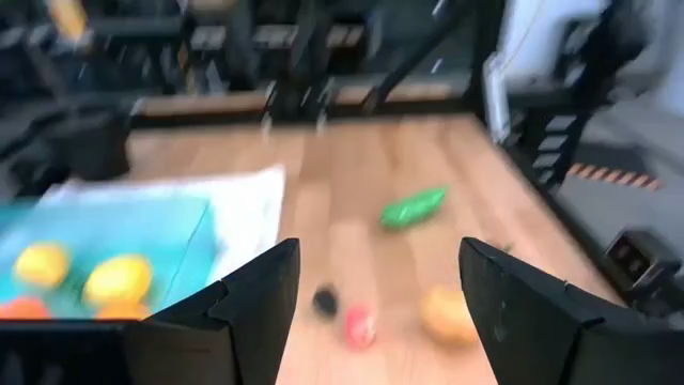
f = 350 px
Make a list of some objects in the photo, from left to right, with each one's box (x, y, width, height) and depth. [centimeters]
teal bin: [0, 197, 217, 121]; 41.0 cm
yellow lemon: [14, 242, 57, 47]; 34.5 cm
white paper sheet: [41, 166, 244, 117]; 46.4 cm
small black object: [51, 112, 78, 69]; 49.9 cm
yellow lemon: [83, 255, 70, 51]; 32.0 cm
small black object: [313, 287, 25, 31]; 32.5 cm
pink round object: [345, 306, 31, 44]; 30.0 cm
green vegetable: [380, 188, 67, 41]; 42.2 cm
yellow lemon: [421, 287, 58, 57]; 29.3 cm

